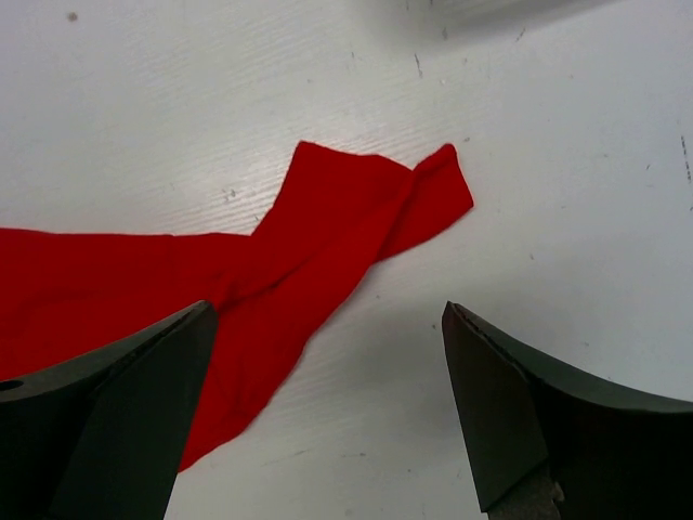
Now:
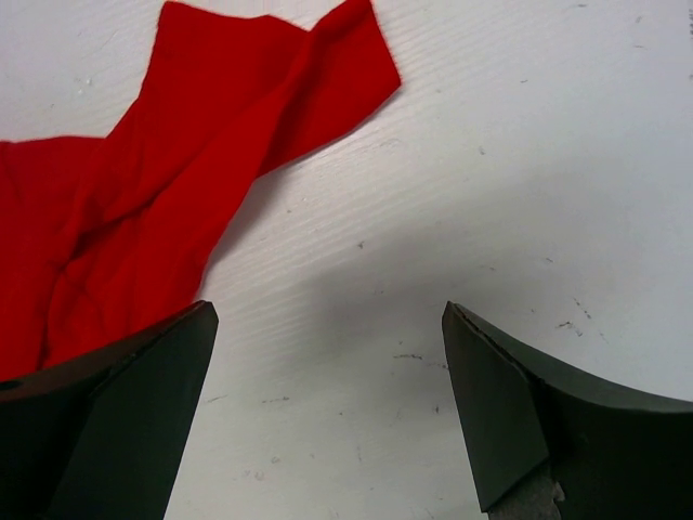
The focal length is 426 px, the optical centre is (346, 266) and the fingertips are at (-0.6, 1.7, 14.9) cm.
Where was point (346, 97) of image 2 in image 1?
[433, 214]
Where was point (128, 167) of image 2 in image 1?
[265, 257]
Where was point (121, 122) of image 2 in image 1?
[262, 224]
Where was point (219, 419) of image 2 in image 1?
[303, 472]
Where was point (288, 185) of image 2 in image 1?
[381, 277]
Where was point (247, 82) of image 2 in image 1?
[360, 201]
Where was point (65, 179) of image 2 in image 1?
[211, 263]
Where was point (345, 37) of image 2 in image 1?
[436, 174]
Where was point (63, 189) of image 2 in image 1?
[208, 271]
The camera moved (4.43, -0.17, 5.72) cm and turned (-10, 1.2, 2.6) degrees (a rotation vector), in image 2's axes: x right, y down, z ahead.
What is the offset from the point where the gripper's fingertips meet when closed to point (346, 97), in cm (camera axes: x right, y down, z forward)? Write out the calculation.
In image 1: (433, 214)
Lens distortion: small
Without the rotation = (433, 214) rotated by (10, -1.2, -2.6) degrees = (423, 133)
Parallax in x = 423 - 346 = 77 px
Pixels from centre = 423 - 346 = 77 px
Depth = (focal length * move right - pixels from centre * move ahead) / parallax = (426 * 4.43 - 77 * 5.72) / 77 = (1887.18 - 440.44) / 77 = 1446.74 / 77 = 18.8 cm
Right of the camera = (x - centre x) * depth / focal length = (346 - 346) * 18.8 / 426 = 0.0 cm
Down from the camera = (y - centre y) * depth / focal length = (97 - 266) * 18.8 / 426 = -7.5 cm
From the fingertips = (right, down, depth) - fingertips = (0.0, -7.5, 18.8) - (-0.6, 1.7, 14.9) = (0.6, -9.2, 3.9) cm
Between the fingers? no
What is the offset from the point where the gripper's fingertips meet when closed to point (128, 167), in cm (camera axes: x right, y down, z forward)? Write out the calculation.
In image 1: (265, 257)
Lens distortion: small
Without the rotation = (265, 257) rotated by (10, -1.2, -2.6) degrees = (252, 185)
Parallax in x = 252 - 128 = 124 px
Pixels from centre = 252 - 346 = -94 px
Depth = (focal length * move right - pixels from centre * move ahead) / parallax = (426 * 4.43 - (-94) * 5.72) / 124 = (1887.18 - (-537.68)) / 124 = 2424.86 / 124 = 19.6 cm
Right of the camera ≈ -10.2 cm
Down from the camera ≈ -4.6 cm
From the fingertips = (right, down, depth) - fingertips = (-10.2, -4.6, 19.6) - (-0.6, 1.7, 14.9) = (-9.6, -6.3, 4.7) cm
Between the fingers? no
